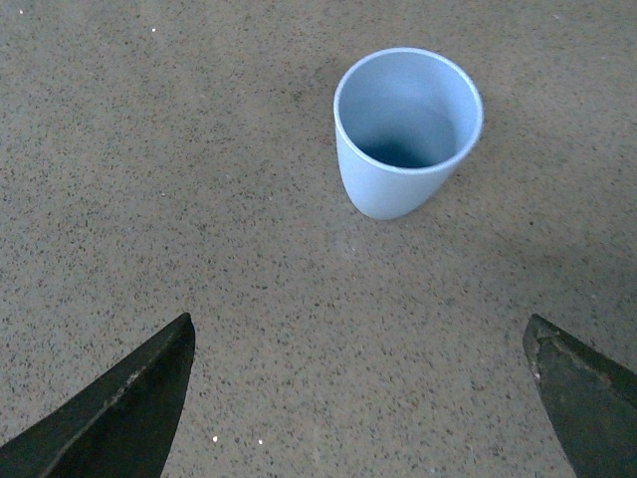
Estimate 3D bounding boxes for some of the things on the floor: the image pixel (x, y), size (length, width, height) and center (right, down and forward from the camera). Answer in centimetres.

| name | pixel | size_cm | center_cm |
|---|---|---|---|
| light blue cup | [406, 119] | [7.9, 7.7, 10.4] | [4.8, -5.2, 26.1] |

